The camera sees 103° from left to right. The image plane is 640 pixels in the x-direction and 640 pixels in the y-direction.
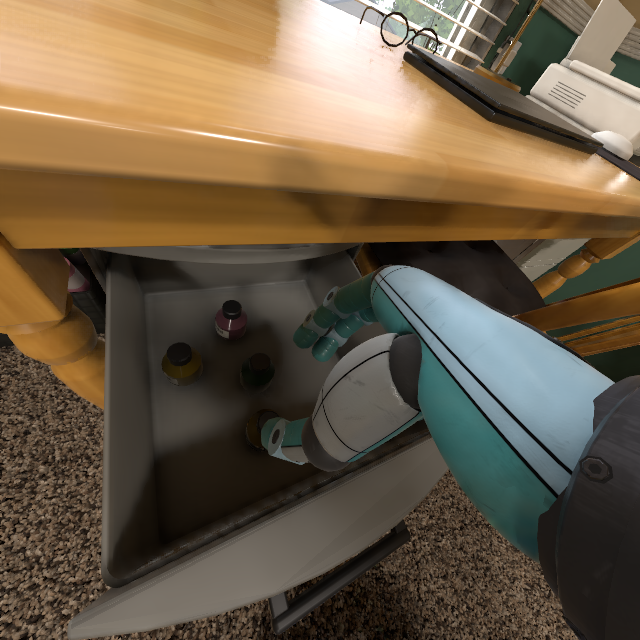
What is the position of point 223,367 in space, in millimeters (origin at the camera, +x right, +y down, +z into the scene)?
(-142, 70, 374)

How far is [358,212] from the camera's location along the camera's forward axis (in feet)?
0.723

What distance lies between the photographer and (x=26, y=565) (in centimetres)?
48.3

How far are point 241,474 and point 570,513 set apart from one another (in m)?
0.337

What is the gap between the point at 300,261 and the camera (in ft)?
1.544

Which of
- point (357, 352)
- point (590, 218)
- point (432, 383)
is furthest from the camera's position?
point (590, 218)

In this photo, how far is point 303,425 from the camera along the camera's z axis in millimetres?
125

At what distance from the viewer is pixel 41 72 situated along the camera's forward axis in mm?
89

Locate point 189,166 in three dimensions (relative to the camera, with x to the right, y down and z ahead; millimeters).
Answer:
(-57, -67, 112)

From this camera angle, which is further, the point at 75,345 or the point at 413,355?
the point at 75,345

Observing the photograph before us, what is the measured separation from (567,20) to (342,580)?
1623 mm

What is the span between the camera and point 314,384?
40.2cm

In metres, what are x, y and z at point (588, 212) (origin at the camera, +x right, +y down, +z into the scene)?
(0.323, -0.129, 0.306)

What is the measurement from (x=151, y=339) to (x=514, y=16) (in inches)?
55.10

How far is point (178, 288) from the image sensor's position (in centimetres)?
41.7

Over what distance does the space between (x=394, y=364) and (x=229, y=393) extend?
32.3 cm

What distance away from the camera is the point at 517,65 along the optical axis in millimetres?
951

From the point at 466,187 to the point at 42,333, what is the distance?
1.163ft

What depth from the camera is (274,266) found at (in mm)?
456

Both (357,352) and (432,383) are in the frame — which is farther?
(357,352)

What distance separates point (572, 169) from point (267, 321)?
46.0cm

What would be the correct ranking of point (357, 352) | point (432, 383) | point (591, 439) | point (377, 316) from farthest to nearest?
1. point (377, 316)
2. point (357, 352)
3. point (432, 383)
4. point (591, 439)

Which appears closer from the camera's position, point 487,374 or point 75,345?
point 487,374
